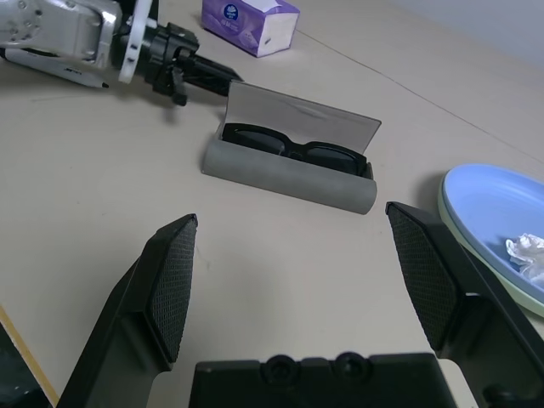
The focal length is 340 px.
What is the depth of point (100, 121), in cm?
32.4
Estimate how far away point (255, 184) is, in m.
0.30
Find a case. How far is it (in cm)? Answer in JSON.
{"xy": [289, 175], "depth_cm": 29.2}
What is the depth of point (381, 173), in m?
0.38
